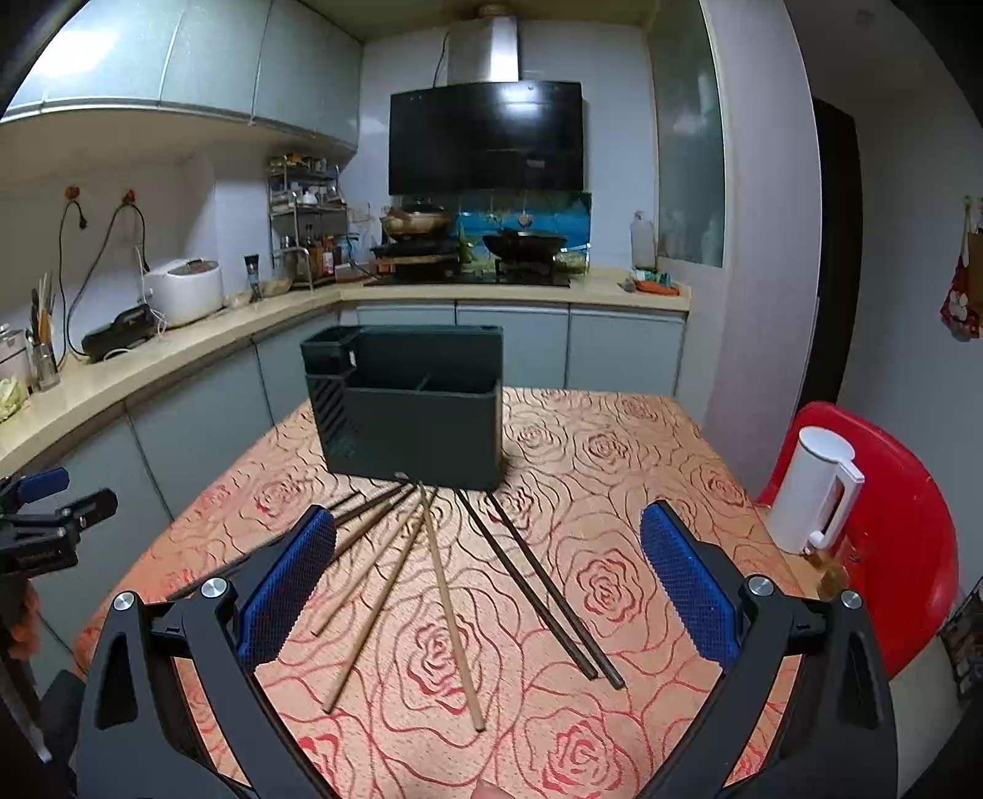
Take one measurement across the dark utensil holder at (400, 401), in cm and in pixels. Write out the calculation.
Physical size ≈ 16.4 cm
Opposite edges: (401, 326), (401, 477)
Size in pixels = 477 − 326 = 151 px
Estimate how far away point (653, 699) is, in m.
0.175
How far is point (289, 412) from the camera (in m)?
1.044
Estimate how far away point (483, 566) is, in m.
0.302
